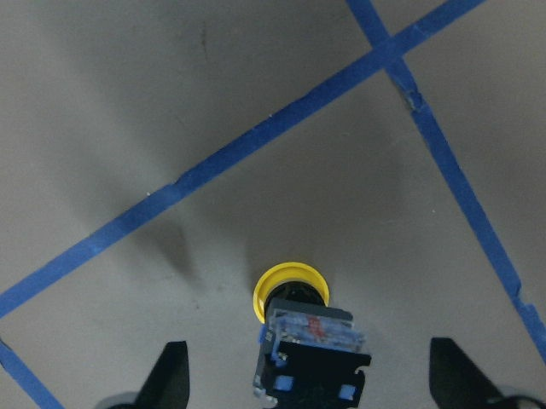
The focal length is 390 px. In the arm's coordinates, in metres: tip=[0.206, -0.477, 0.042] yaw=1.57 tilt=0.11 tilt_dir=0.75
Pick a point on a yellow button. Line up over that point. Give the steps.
Yellow button: pixel (266, 284)
Going straight down, the gripper lands at: (305, 347)
Error right in the image ~ -0.014 m
Error up in the image ~ 0.010 m
Image right, in the arm's axes = (cos(yaw), sin(yaw)) = (cos(1.57), sin(1.57)) = (0.001, 1.000)
Image up, in the arm's axes = (-sin(yaw), cos(yaw)) = (-1.000, 0.001)
Move = error right * image right + error up * image up = -0.014 * (0.001, 1.000) + 0.010 * (-1.000, 0.001) = (-0.010, -0.014) m
Goal = tip + move = (0.206, -0.477) + (-0.010, -0.014) = (0.196, -0.491) m
Distance to move = sqrt((-0.010)**2 + (-0.014)**2) = 0.017 m
Lined up to begin with (within 0.02 m)? 0.017 < 0.02, so yes
